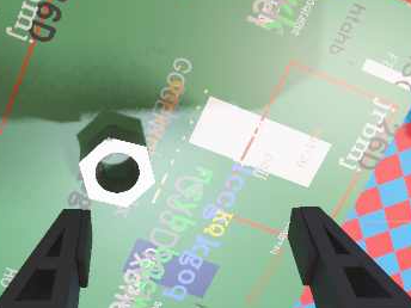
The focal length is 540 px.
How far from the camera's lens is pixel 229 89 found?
0.16 m

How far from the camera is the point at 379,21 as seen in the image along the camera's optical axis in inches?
6.24

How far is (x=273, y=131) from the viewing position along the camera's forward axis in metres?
0.17

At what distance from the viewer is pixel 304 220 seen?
125mm

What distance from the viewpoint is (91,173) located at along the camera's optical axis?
0.15 m

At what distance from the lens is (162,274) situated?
179mm

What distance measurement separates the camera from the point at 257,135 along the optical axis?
6.52 inches

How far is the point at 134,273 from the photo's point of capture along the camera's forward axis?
177mm

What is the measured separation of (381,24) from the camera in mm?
159

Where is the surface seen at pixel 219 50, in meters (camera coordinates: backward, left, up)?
(-0.153, -0.004, 0.029)
